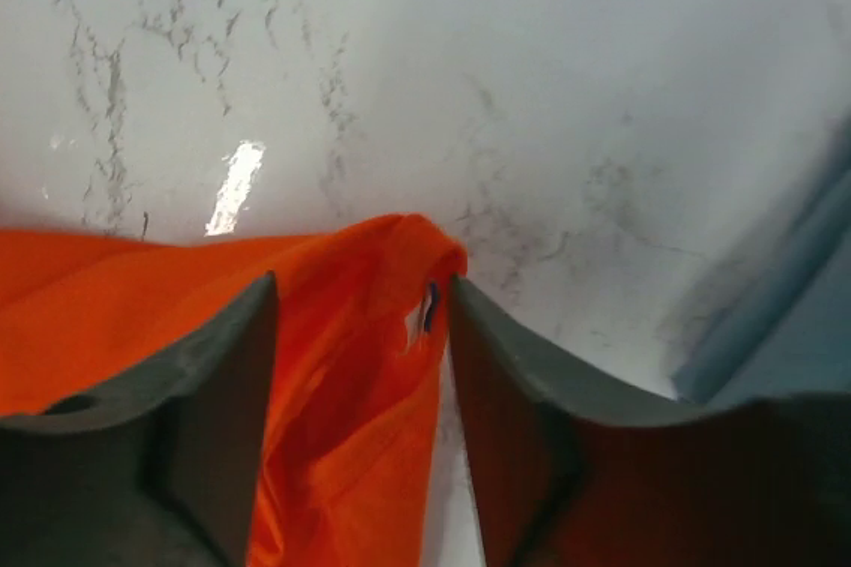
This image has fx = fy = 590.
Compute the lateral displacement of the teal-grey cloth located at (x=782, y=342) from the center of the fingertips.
Right 4.6 inches
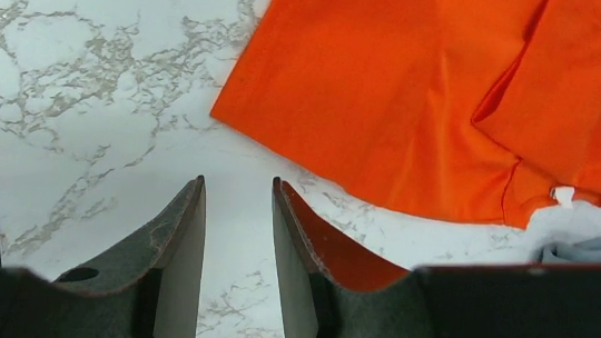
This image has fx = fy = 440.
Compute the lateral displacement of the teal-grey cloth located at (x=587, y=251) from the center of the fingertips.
Right 12.3 inches
